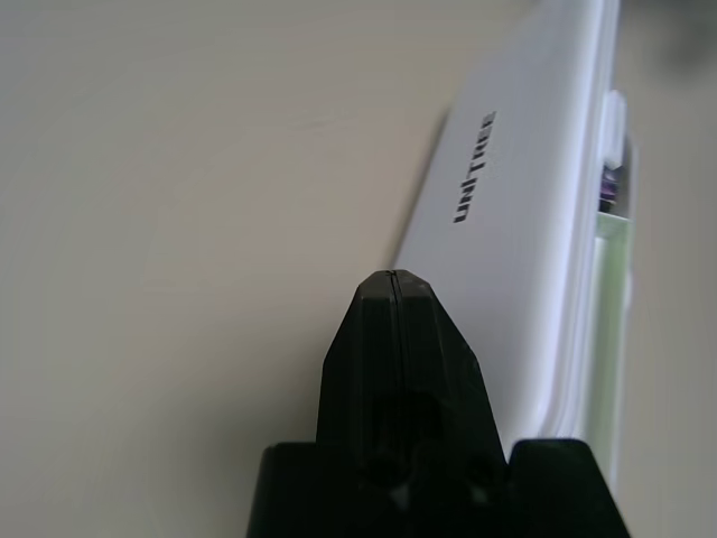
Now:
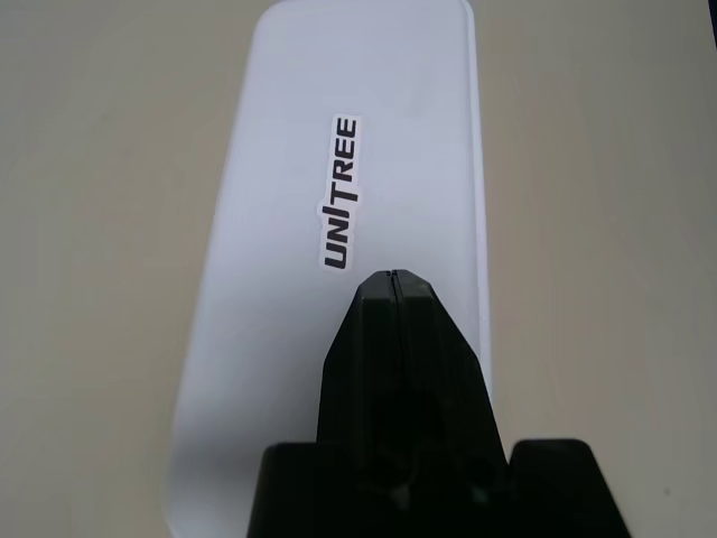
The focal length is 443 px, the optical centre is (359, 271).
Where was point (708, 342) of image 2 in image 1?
out of view
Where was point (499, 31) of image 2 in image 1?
[644, 169]
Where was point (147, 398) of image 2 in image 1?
hidden
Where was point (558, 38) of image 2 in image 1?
[690, 187]
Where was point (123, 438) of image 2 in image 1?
hidden
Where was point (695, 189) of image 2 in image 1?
out of view
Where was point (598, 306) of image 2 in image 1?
[699, 393]
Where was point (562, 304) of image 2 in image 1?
[671, 383]
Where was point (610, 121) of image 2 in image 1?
out of view
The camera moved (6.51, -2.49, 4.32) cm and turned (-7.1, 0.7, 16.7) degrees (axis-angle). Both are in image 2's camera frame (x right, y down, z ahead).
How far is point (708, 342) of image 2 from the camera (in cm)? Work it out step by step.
Same point in image 1: out of view, so can't triangulate
Estimated depth ≈ 12.9 cm
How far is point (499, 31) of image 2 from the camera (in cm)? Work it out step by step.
Same point in image 1: (644, 169)
Lens distortion: small
Corrected for the turn = (644, 169) rotated by (7.1, -0.7, -16.7) degrees = (599, 29)
Shift in x = 599 − 499 = 100 px
Pixels from centre = 599 − 359 = 240 px
Depth = (focal length × move right − pixels from centre × move ahead) / shift = (443 × 6.51 − 240 × 4.32) / 100 = (2883.93 − 1036.8) / 100 = 1847.13 / 100 = 18.5 cm
